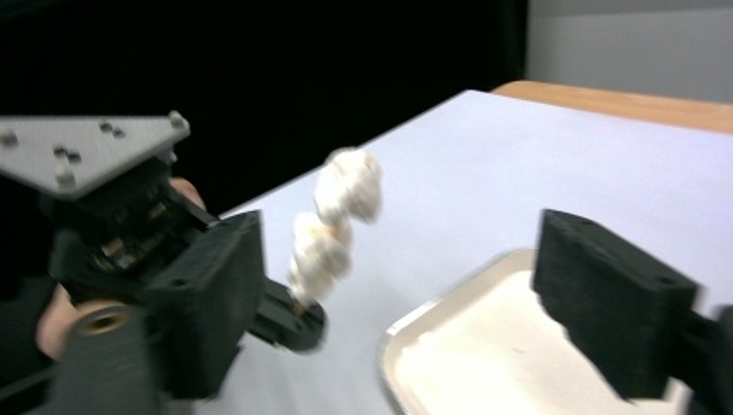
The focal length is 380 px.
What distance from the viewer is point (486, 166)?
0.421 m

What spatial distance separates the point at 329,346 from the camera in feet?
0.936

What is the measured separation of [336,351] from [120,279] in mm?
155

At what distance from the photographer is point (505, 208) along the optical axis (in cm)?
35.3

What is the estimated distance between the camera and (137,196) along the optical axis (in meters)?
0.182

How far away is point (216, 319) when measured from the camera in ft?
0.236

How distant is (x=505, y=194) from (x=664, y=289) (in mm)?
322

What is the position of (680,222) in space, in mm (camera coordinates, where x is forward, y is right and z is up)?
(276, 233, -11)

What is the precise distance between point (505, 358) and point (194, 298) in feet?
0.716

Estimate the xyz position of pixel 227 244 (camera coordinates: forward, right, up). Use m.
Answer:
(0.083, -0.030, -0.008)

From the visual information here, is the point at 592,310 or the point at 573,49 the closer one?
the point at 592,310

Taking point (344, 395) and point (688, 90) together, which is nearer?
point (344, 395)

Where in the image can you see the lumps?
(337, 225)

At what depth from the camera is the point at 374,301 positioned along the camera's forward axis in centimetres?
30.9

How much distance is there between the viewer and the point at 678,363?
0.064m

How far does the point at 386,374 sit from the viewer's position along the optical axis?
9.20 inches

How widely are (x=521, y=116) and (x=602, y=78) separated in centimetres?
107.8

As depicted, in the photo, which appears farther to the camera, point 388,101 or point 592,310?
point 388,101
